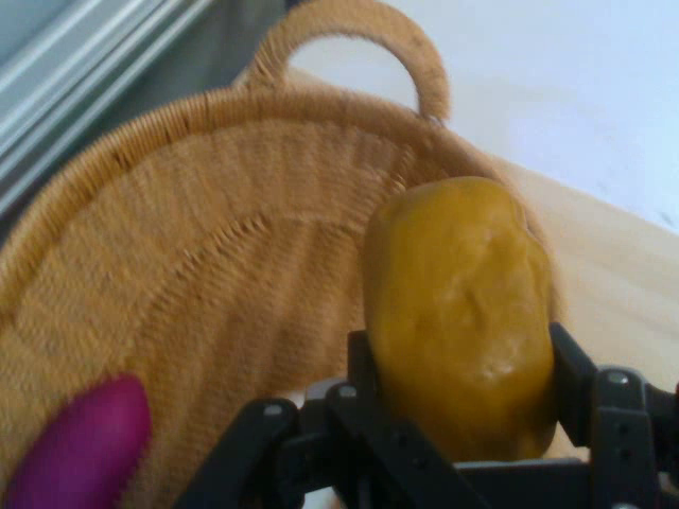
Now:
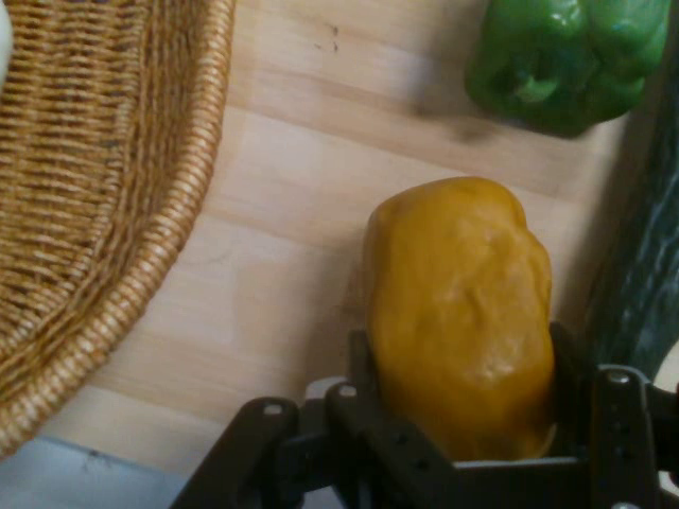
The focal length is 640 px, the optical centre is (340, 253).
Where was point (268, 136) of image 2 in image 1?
out of view
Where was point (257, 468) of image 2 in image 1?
on the gripper
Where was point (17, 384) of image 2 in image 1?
out of view
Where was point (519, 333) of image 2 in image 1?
moved
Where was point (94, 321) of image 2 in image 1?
out of view
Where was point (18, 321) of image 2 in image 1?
out of view
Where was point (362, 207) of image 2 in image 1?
out of view
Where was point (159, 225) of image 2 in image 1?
out of view
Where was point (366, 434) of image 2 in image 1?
on the gripper
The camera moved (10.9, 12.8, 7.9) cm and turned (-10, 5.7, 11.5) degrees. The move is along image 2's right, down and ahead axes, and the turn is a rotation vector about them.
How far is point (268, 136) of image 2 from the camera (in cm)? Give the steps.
In image 1: out of view, so can't triangulate
Estimated depth ≈ 25.9 cm
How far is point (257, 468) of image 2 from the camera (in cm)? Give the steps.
In image 1: it moves with the camera, so can't triangulate
Estimated depth ≈ 11.3 cm
